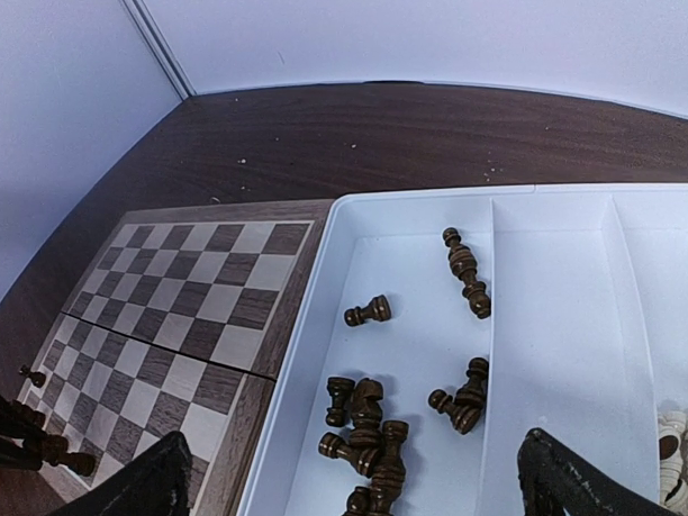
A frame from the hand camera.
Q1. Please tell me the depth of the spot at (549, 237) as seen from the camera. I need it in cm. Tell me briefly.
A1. 22.8 centimeters, roughly.

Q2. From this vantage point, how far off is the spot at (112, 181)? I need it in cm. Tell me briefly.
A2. 55.6 centimeters, roughly.

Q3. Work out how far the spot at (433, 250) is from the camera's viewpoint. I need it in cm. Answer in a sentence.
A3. It's about 25.3 centimeters away.

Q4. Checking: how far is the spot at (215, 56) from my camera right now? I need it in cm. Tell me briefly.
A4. 60.9 centimeters.

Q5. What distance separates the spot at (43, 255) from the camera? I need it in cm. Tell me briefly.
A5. About 49.4 centimeters.

